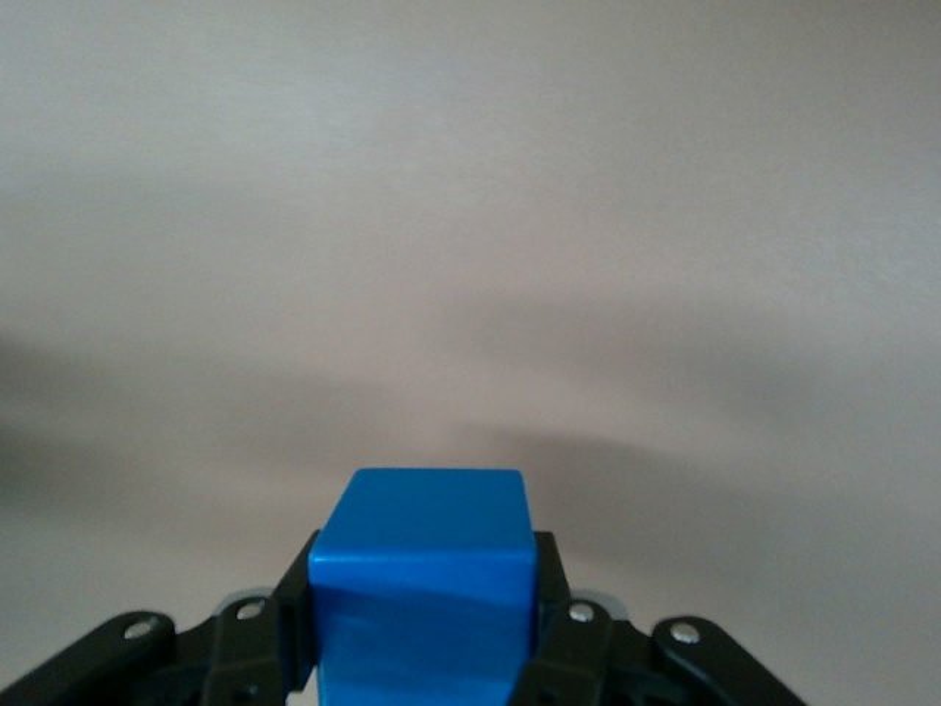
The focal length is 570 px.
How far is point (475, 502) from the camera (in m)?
0.151
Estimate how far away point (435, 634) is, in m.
0.128
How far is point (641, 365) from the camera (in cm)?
25.0
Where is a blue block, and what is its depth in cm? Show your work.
Position in the image: (422, 558)
Edges: (312, 587), (534, 587)
Span in pixels = 534 - 312 = 222 px
True span: about 4.9 cm
Depth = focal length * true span / span in pixels = 570 * 4.9 / 222 = 12.6 cm
